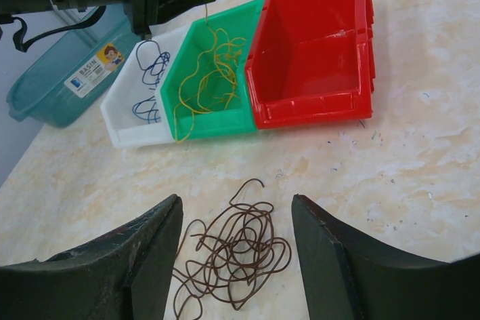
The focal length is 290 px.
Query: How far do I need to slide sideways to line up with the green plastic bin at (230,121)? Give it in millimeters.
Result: 13 mm to the left
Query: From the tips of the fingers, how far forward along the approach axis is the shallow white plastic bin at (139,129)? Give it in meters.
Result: 0.218 m
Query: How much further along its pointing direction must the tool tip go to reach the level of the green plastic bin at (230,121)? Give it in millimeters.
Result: 172 mm
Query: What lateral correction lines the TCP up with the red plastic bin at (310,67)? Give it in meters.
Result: 0.089 m to the right
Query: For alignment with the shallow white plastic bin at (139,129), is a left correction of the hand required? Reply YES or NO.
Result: YES
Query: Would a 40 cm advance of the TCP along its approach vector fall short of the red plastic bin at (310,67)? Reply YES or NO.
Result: NO
